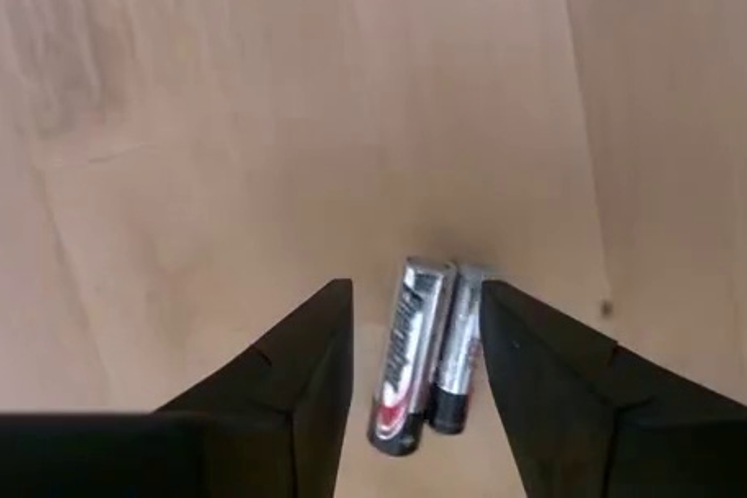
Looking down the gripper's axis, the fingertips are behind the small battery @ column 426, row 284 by 1.1 centimetres.
